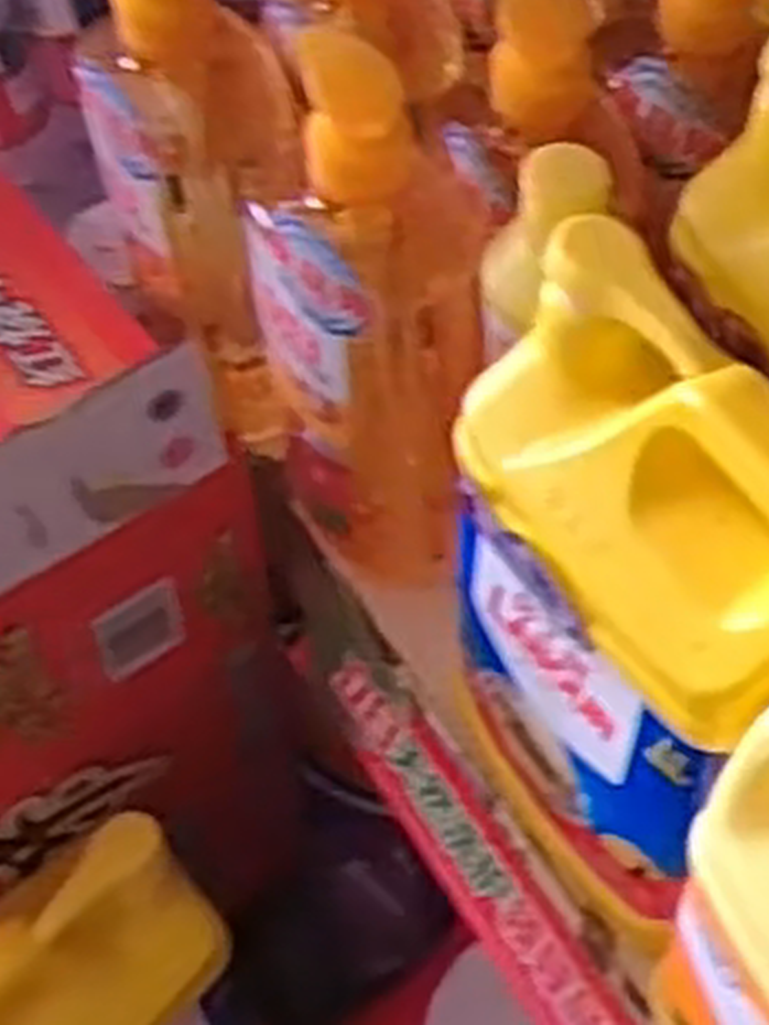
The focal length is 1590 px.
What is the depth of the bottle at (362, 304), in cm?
62.1
